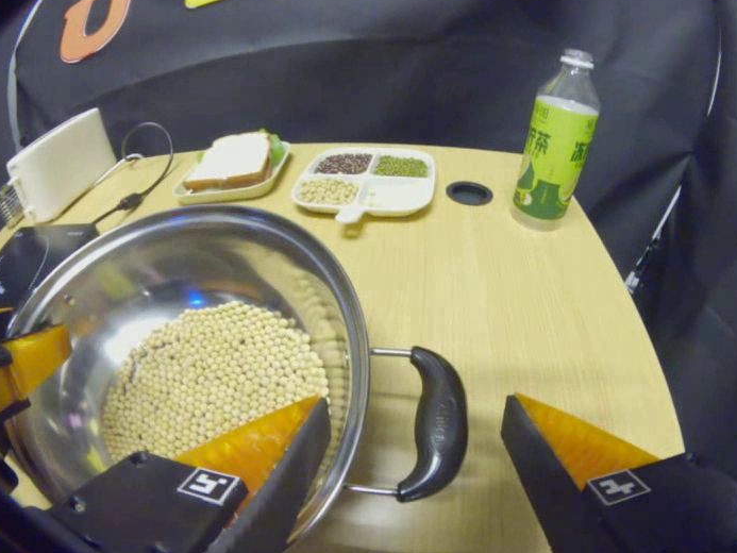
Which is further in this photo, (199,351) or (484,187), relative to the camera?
(484,187)

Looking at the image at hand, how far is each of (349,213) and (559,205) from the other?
0.220 meters

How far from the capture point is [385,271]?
30.4 centimetres

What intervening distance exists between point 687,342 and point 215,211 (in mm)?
854

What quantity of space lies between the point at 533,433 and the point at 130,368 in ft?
0.889

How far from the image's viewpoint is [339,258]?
0.324m

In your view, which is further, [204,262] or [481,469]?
[204,262]

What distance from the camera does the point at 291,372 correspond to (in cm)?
20.4

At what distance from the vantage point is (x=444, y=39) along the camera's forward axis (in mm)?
457

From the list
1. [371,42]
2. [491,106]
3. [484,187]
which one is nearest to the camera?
[484,187]

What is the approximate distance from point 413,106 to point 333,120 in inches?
6.19

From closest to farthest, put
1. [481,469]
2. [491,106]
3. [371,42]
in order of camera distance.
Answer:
[481,469], [371,42], [491,106]

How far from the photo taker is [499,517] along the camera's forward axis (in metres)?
0.141

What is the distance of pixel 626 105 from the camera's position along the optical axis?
452 mm

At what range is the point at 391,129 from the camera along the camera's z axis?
1.992ft

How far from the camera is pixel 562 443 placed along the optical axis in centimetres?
8.8

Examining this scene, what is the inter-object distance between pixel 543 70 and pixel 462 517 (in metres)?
0.727

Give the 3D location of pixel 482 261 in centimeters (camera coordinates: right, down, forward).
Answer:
(10.6, -1.6, 30.7)

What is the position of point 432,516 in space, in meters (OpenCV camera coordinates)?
(0.030, 0.157, 0.148)

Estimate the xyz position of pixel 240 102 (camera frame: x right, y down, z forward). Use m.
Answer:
(-0.272, -0.393, 0.575)

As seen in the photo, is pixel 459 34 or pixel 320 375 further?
pixel 459 34

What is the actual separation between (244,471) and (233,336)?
156 mm

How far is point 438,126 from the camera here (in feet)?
1.940
